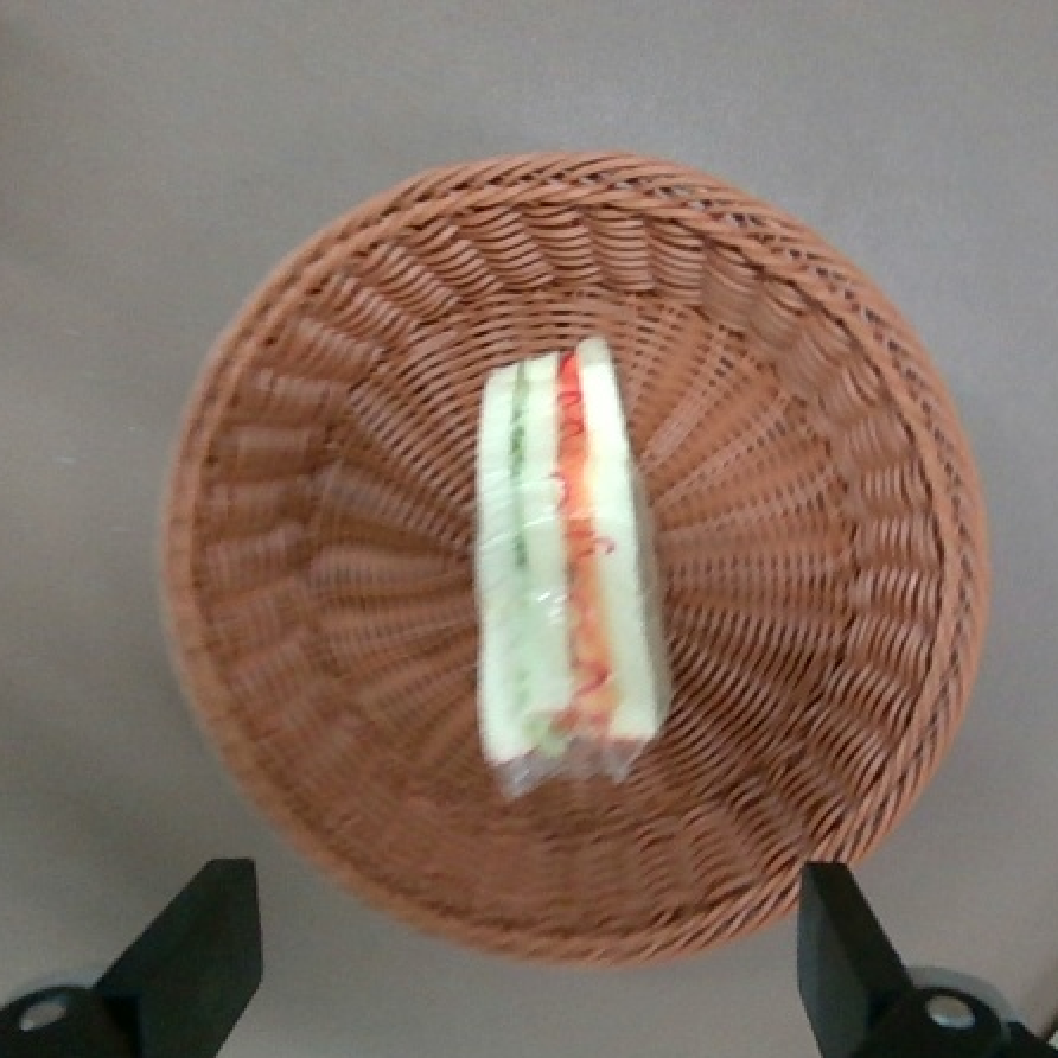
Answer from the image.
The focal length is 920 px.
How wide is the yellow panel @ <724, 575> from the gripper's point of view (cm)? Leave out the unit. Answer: yellow panel not found
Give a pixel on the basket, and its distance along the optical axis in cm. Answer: <881, 475>, 32.7 cm
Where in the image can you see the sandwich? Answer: <565, 570>
